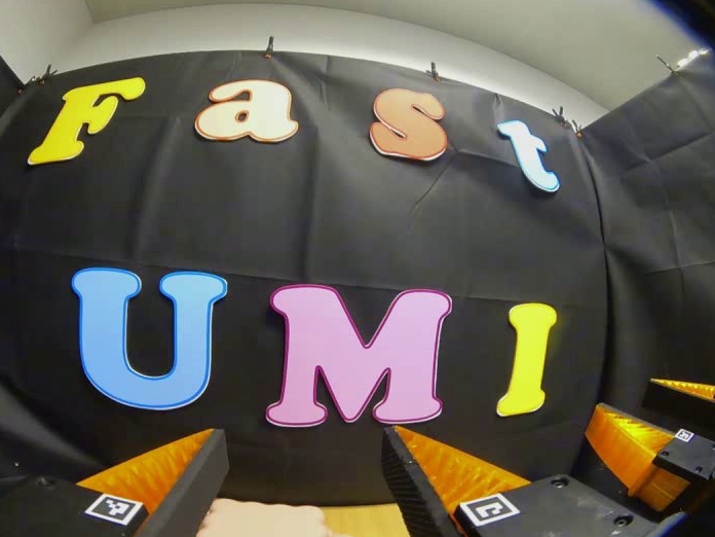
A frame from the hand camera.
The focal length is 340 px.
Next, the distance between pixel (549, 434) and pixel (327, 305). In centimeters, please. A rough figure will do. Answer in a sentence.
From pixel (549, 434) to pixel (327, 305) it is 74 cm.

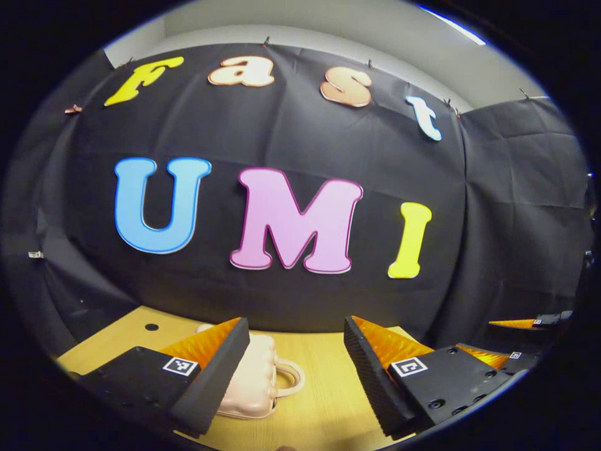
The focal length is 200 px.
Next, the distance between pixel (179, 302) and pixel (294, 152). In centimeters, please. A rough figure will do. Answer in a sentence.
From pixel (179, 302) to pixel (294, 152) it is 65 cm.

